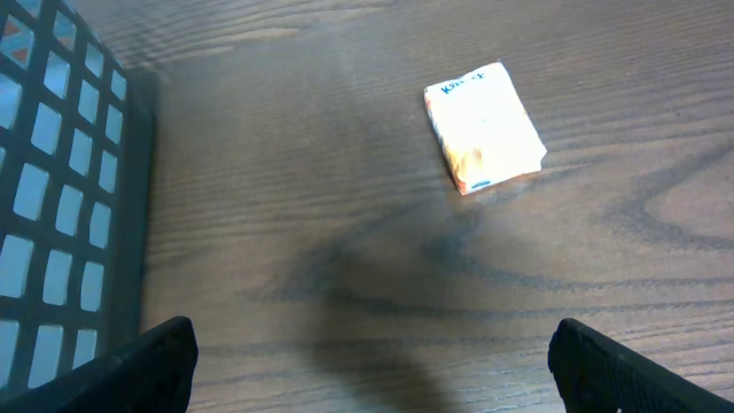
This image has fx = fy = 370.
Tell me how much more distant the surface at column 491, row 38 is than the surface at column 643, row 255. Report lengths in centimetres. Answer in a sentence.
It's 7.0 cm deeper.

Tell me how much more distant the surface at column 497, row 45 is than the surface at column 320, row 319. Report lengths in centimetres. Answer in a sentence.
It's 5.0 cm deeper.

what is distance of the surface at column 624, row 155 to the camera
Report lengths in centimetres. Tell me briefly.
Maybe 23.4 cm.

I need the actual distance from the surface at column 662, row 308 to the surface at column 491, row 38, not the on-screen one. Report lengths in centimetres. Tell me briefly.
Around 21.1 cm, point to point.

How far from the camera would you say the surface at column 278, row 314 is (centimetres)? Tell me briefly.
23.4 cm.

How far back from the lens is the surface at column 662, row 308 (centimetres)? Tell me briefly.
Roughly 20.1 cm.

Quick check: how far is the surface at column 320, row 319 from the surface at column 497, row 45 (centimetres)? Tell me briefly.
Roughly 23.4 cm.

